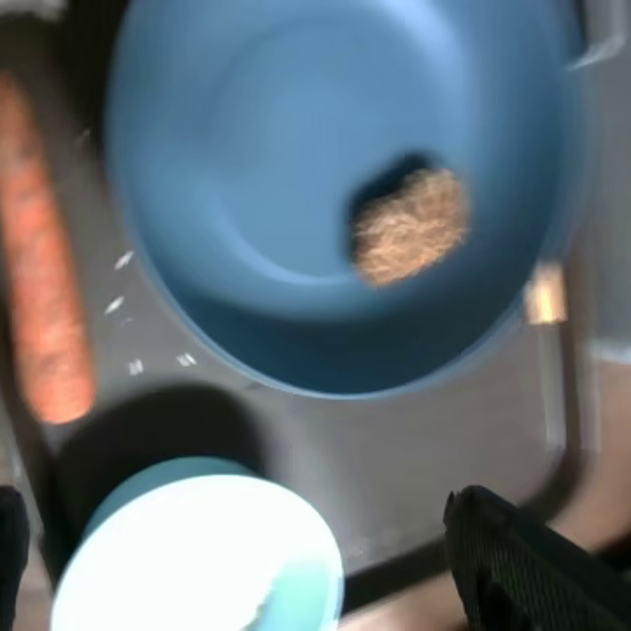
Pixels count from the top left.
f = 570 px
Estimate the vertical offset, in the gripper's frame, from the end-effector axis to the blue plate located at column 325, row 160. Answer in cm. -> up by 2 centimetres
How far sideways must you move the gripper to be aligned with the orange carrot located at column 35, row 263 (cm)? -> left by 8 centimetres
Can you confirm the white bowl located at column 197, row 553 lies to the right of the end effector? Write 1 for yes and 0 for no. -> 0
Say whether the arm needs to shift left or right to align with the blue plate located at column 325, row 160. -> right
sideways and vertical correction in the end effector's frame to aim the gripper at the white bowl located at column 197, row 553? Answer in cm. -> left by 2 centimetres, then down by 15 centimetres
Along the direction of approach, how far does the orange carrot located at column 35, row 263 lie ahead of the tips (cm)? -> about 13 centimetres
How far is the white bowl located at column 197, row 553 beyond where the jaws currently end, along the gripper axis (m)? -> about 0.12 metres
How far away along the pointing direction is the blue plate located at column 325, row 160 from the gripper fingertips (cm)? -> about 20 centimetres
